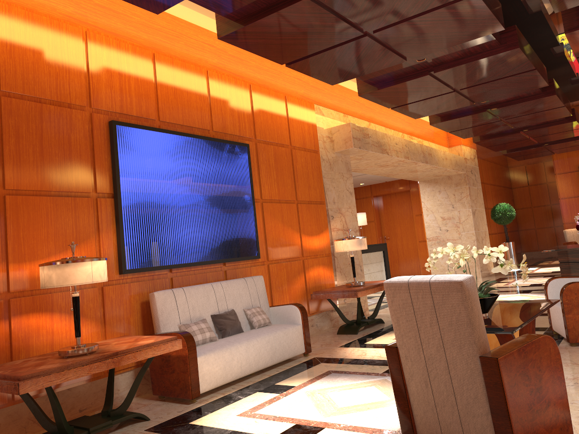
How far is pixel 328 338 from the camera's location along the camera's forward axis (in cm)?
657

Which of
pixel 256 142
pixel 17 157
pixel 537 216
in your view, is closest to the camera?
pixel 17 157

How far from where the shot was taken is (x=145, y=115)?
5.15 meters

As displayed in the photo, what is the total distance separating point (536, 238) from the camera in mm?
18372

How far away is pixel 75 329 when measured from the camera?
3578 millimetres

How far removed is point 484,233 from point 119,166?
1136 cm

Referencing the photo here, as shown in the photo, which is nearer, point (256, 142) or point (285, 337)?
point (285, 337)

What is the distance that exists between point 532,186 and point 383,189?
21.4 feet

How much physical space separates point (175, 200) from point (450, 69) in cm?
389

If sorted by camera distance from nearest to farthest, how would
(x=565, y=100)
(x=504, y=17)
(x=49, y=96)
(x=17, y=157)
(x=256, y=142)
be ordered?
(x=17, y=157) → (x=49, y=96) → (x=256, y=142) → (x=504, y=17) → (x=565, y=100)

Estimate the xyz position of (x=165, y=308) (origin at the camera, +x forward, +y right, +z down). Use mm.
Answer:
(4641, -1144, 1037)

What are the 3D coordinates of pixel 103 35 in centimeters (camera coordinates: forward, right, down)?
(490, -182, -158)

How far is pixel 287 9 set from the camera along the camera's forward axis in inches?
174

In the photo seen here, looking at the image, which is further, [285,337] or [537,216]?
[537,216]

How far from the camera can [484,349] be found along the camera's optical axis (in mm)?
2450

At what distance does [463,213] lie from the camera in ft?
43.1

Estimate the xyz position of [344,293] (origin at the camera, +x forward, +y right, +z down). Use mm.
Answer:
(6488, 707, 1252)

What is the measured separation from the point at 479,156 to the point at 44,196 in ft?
46.5

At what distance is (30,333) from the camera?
390cm

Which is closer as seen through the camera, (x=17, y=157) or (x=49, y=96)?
(x=17, y=157)

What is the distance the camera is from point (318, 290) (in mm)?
7227

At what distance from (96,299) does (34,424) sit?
3.43 ft

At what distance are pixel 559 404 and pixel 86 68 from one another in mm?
4521
